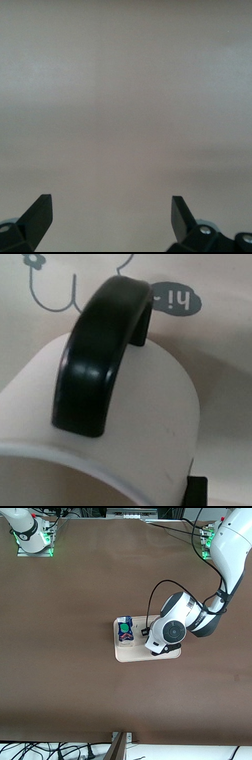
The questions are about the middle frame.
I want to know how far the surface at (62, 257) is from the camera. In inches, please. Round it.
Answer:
7 inches
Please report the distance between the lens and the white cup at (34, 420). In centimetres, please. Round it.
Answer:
12 centimetres
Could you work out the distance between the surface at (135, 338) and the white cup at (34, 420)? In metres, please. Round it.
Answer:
0.06 metres
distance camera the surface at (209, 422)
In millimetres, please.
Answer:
210 millimetres
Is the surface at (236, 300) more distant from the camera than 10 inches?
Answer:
No
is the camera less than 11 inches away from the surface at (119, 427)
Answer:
Yes
